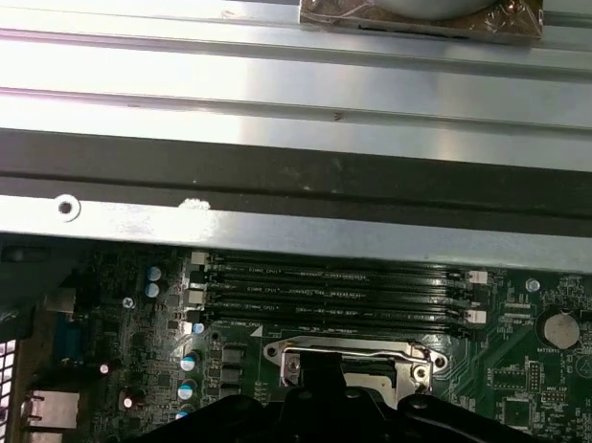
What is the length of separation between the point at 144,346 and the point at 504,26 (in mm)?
296

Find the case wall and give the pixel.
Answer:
(282,220)

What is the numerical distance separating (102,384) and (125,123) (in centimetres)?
15.7

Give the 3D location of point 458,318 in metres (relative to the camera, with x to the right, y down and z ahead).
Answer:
(0.089, 0.053, 0.206)

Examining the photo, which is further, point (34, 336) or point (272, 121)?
point (272, 121)

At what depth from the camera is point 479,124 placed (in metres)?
0.248

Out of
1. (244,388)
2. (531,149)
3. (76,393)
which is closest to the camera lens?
(76,393)

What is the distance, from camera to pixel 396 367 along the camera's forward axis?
0.669 ft

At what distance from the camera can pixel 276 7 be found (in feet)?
0.832

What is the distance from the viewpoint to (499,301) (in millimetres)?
214

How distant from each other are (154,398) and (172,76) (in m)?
0.197

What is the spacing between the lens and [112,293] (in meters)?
0.212

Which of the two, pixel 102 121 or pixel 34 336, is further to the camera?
pixel 102 121

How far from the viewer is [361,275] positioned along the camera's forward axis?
0.698 feet

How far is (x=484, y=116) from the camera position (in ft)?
0.814

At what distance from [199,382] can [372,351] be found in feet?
0.317

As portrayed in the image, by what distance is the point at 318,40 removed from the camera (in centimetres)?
25.1

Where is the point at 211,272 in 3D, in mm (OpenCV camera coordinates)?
(-46, 27, 206)
